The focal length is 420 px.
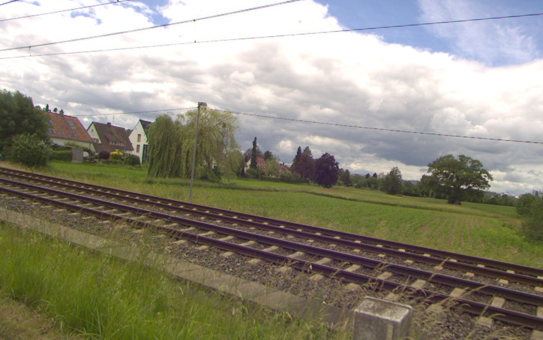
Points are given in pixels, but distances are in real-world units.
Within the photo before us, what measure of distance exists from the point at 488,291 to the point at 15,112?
47.6 meters

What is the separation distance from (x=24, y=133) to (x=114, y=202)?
3645 centimetres

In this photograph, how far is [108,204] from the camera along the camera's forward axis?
13.2 metres

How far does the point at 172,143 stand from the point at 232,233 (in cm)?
6191

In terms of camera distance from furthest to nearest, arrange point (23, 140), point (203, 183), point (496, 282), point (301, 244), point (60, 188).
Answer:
point (203, 183) > point (23, 140) > point (60, 188) > point (301, 244) > point (496, 282)

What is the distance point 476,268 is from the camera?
8.50 m

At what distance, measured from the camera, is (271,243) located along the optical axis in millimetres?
9507

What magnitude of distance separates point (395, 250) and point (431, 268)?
7.67 feet

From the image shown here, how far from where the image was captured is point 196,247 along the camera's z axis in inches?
330

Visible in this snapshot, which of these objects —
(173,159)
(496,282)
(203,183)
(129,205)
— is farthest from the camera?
(173,159)

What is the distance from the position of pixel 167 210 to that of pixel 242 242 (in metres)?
5.25

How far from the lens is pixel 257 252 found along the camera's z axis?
7868 millimetres

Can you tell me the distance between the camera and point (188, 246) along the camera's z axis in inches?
328

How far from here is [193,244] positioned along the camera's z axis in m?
8.79

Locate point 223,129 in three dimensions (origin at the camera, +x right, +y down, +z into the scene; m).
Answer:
(-8.06, -6.67, 72.87)

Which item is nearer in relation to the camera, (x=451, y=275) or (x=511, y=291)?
(x=511, y=291)

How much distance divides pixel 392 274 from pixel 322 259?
5.05ft

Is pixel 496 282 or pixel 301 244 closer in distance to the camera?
pixel 496 282

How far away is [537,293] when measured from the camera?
23.6ft

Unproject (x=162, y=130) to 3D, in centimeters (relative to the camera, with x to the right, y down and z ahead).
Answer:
(-1770, -611, 7014)

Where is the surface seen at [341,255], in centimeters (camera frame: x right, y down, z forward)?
(146, 171, 846)

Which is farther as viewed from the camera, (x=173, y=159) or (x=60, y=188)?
(x=173, y=159)

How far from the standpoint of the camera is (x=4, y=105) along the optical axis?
145ft
